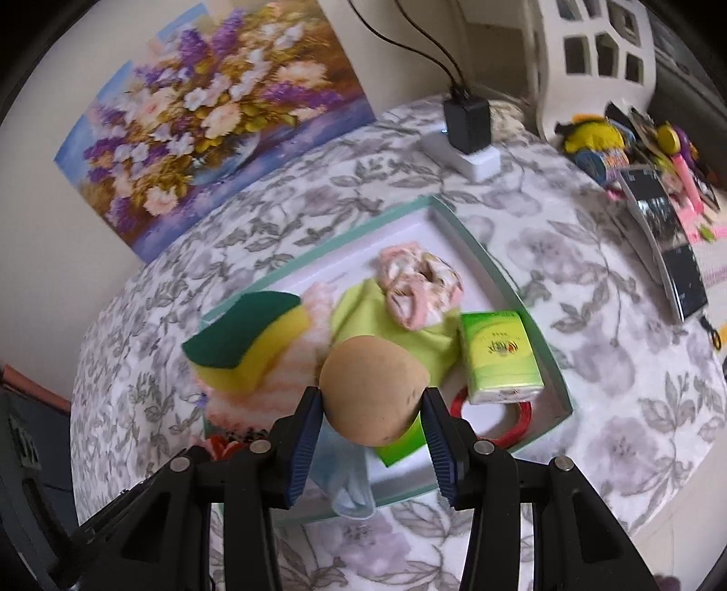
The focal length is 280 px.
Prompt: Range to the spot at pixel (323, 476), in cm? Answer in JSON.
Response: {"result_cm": 16.3}

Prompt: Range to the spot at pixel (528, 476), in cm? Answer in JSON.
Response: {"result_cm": 6.3}

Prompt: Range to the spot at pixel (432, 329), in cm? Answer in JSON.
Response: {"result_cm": 19.8}

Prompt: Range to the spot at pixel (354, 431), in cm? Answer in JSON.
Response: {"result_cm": 11.2}

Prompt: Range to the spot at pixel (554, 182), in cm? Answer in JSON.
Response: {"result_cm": 25.0}

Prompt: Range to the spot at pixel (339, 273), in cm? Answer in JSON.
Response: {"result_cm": 28.0}

